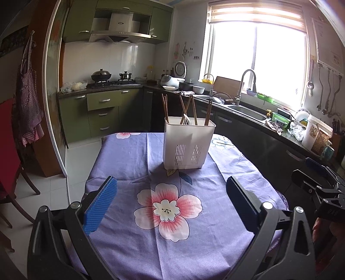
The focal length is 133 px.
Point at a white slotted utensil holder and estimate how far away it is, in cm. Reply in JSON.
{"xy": [187, 143], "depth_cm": 37.8}
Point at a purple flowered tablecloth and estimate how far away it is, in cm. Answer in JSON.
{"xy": [137, 159], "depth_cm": 45.2}
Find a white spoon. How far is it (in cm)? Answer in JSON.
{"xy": [187, 119], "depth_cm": 38.8}
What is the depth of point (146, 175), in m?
0.387
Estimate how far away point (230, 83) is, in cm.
138.2
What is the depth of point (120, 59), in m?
1.891
